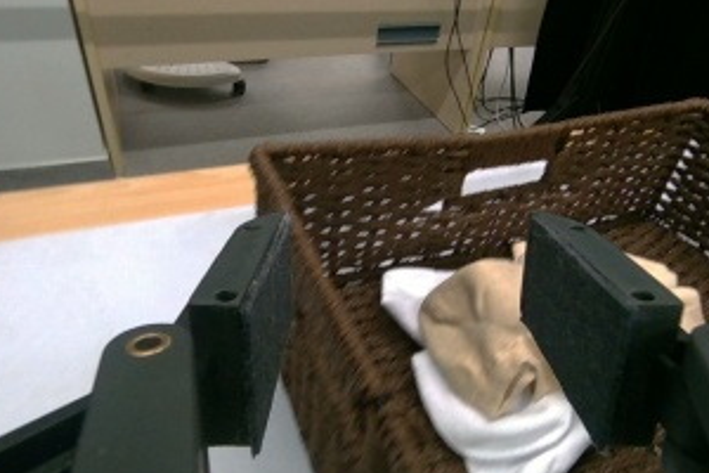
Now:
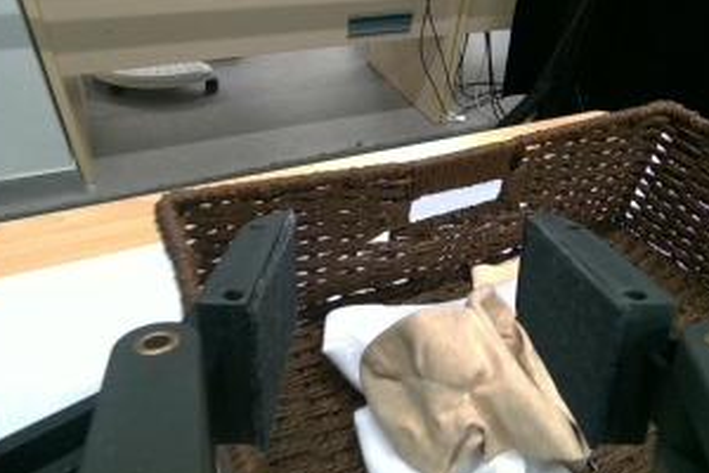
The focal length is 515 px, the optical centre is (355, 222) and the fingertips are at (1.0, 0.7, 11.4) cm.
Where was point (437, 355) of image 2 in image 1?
[496, 300]
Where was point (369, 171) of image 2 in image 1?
[433, 140]
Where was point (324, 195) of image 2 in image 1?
[391, 159]
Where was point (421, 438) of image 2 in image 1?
[478, 375]
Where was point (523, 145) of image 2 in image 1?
[568, 129]
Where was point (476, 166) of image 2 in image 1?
[525, 145]
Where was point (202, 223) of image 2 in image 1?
[283, 176]
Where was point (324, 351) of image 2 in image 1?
[383, 303]
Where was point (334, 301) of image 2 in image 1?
[386, 266]
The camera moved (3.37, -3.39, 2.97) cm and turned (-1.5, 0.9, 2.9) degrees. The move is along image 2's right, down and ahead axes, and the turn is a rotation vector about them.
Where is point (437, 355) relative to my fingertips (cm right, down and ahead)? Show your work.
Match in image 1: (496, 300)
Lens distortion: small
Corrected for the turn = (496, 300) rotated by (1.5, -0.9, -2.9) degrees = (490, 279)
Parallax in y = 279 - 355 = -76 px
Pixels from centre = 279 - 222 = 57 px
Depth = (focal length · move down - pixels from centre · move ahead) / parallax = (515 · (-3.39) - 57 · 2.97) / (-76) = (-1745.85 - 169.29) / (-76) = -1915.14 / (-76) = 25.2 cm
Right of the camera = (x - centre x) · depth / focal length = (437 - 355) · 25.2 / 515 = 4.0 cm
Down from the camera = (y - centre y) · depth / focal length = (355 - 222) · 25.2 / 515 = 6.5 cm
From the fingertips = (right, down, depth) - fingertips = (4.0, 6.5, 25.2) - (1.0, 0.7, 11.4) = (3.0, 5.8, 13.8) cm
Between the fingers? no
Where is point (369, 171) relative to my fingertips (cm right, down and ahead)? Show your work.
Match in image 1: (433, 140)
Lens distortion: small
Corrected for the turn = (433, 140) rotated by (1.5, -0.9, -2.9) degrees = (420, 123)
Parallax in x = 420 - 369 = 51 px
Pixels from centre = 420 - 355 = 65 px
Depth = (focal length · move right - pixels from centre · move ahead) / parallax = (515 · 3.37 - 65 · 2.97) / 51 = (1735.55 - 193.05) / 51 = 1542.5 / 51 = 30.2 cm
Right of the camera = (x - centre x) · depth / focal length = (369 - 355) · 30.2 / 515 = 0.8 cm
Down from the camera = (y - centre y) · depth / focal length = (171 - 222) · 30.2 / 515 = -3.0 cm
From the fingertips = (right, down, depth) - fingertips = (0.8, -3.0, 30.2) - (1.0, 0.7, 11.4) = (-0.2, -3.7, 18.8) cm
Between the fingers? no
